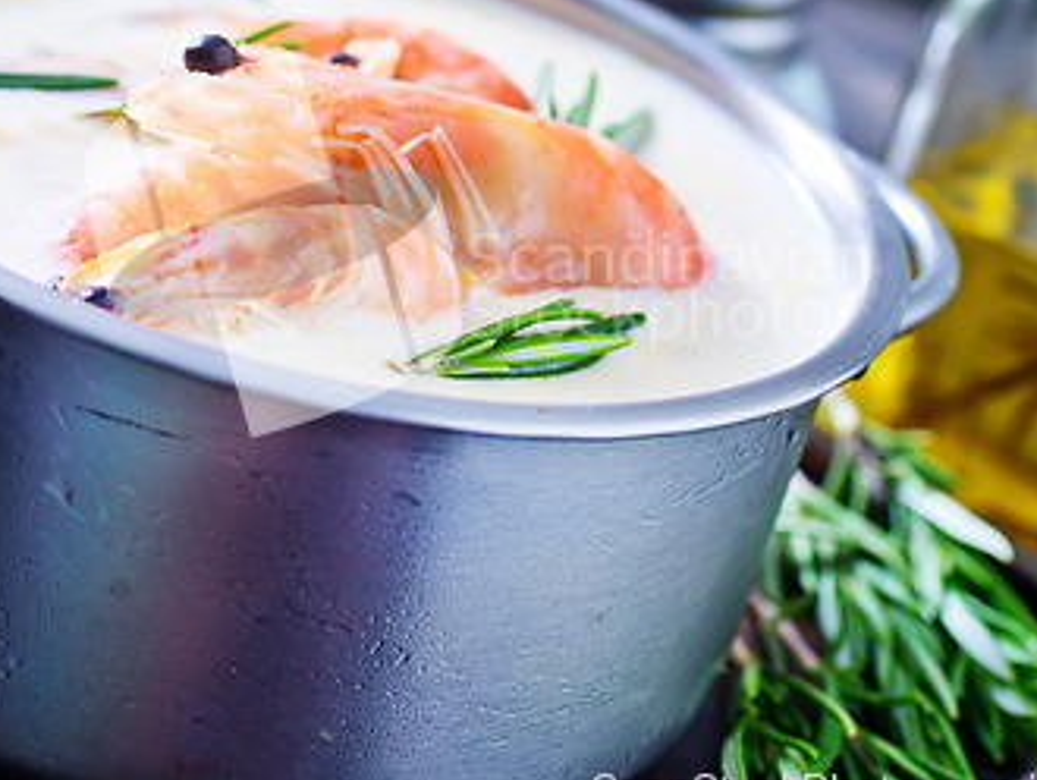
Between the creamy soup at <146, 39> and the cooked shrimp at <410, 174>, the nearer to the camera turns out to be the cooked shrimp.
